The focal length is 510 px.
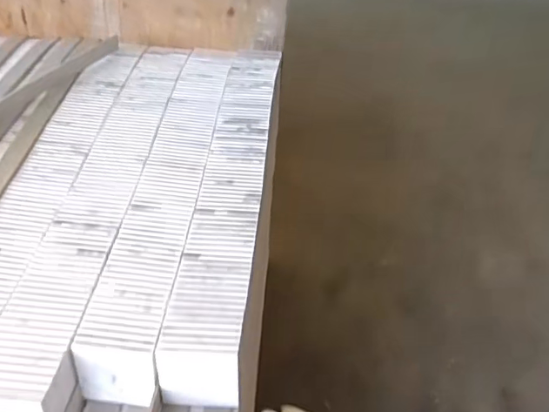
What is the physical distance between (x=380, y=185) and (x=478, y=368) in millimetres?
783

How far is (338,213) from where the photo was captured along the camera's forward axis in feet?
6.87

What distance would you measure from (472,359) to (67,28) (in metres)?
1.50

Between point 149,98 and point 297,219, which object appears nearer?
point 149,98

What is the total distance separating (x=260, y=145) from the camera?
0.94m

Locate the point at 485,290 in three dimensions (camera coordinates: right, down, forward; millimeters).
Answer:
(698, 280, 1687)

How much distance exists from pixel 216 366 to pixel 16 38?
0.99m

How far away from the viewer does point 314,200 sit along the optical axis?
2.17 meters

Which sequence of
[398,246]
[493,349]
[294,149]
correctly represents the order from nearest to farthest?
[493,349] < [398,246] < [294,149]

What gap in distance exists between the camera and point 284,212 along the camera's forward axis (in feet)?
7.11

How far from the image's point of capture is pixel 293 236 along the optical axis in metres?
2.09

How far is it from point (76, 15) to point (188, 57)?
0.28 meters

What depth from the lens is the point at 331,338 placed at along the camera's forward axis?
1.55 meters

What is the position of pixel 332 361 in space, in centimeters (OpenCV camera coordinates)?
(17.5, 46.5, 152.5)

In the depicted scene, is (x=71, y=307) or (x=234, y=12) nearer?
(x=71, y=307)

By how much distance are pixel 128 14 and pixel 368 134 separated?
4.170 ft

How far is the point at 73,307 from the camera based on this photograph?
0.68m

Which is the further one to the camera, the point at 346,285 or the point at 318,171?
the point at 318,171

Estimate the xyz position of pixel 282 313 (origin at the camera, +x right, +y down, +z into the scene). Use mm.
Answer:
(25, 343, 1632)

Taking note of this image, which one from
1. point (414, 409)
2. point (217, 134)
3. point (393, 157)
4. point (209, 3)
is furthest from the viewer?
point (393, 157)

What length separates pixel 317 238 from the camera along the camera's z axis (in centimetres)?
208.1

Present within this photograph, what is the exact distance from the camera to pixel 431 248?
1833 mm

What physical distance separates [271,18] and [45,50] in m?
0.52
